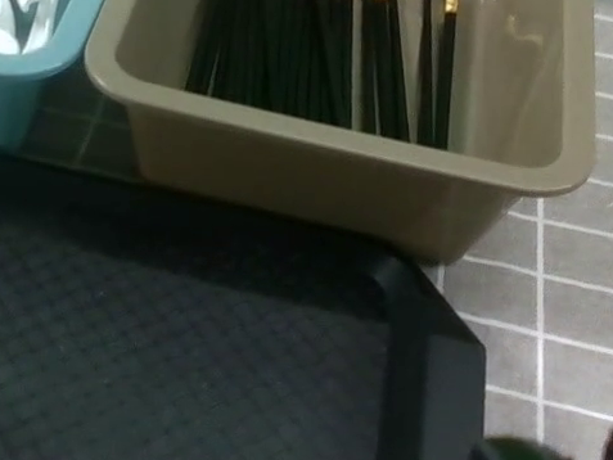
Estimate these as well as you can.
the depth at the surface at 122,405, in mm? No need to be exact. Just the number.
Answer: 486
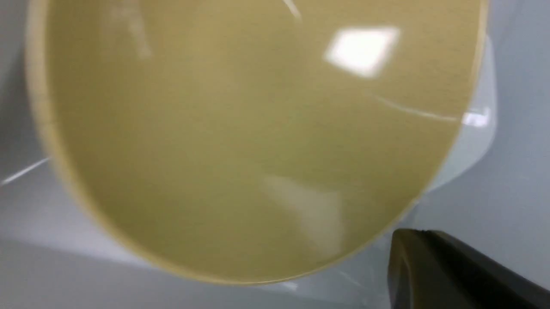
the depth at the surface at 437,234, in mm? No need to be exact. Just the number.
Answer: 110
